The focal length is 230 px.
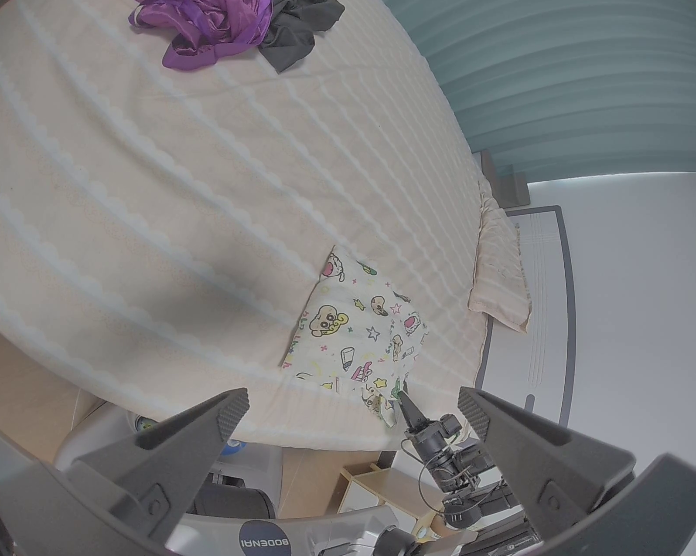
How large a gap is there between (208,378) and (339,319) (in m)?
0.18

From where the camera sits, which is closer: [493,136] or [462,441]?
[462,441]

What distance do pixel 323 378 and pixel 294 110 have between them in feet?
1.36

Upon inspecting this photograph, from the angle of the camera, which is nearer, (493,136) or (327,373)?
(327,373)

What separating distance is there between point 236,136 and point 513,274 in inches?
48.17

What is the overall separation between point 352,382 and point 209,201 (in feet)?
1.07

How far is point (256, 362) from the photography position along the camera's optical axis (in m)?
0.26

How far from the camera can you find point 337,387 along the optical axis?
1.097ft

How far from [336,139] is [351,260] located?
0.22 metres

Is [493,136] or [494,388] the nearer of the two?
[494,388]

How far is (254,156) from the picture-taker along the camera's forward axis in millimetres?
266

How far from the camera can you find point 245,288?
0.26 metres

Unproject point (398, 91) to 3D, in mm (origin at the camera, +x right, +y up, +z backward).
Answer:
(147, 556, -550)

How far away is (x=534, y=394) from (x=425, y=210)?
0.94 m

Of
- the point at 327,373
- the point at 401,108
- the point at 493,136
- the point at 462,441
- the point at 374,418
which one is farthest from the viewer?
the point at 493,136

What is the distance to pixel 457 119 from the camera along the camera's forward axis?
3.966 feet

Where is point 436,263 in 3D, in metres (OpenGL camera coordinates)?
(0.251, 0.042, -0.619)

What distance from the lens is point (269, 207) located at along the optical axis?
283 mm

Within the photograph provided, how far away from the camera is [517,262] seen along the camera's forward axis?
3.476 feet

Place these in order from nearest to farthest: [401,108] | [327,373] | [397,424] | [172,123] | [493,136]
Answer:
[172,123]
[327,373]
[397,424]
[401,108]
[493,136]

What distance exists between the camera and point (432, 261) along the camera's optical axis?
0.60 metres

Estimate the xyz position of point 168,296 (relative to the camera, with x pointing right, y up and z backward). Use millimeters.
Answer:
(-185, -19, -197)

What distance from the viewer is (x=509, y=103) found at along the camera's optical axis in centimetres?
96.6
